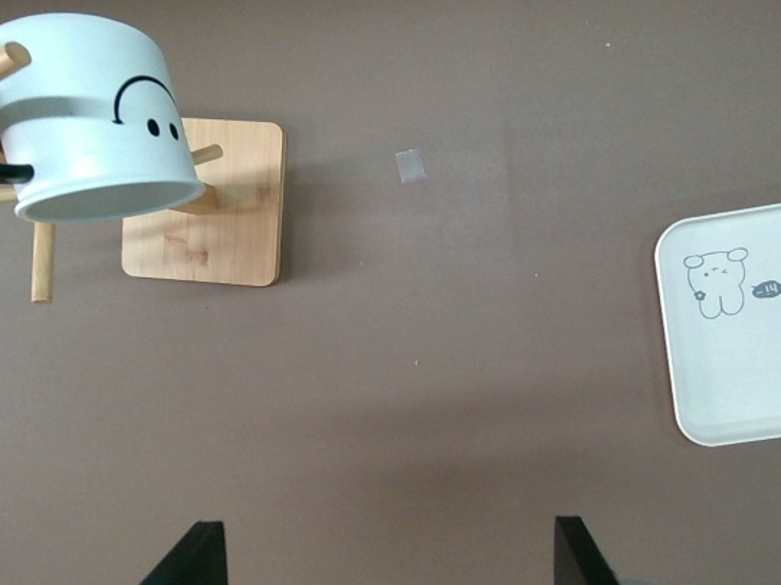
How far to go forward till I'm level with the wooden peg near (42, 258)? 16.8 centimeters.
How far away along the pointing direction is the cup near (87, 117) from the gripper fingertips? About 11.9 centimeters, forward only.
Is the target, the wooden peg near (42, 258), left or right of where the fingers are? The answer is left.
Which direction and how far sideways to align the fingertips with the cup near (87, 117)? From here, 15.7 centimeters left.
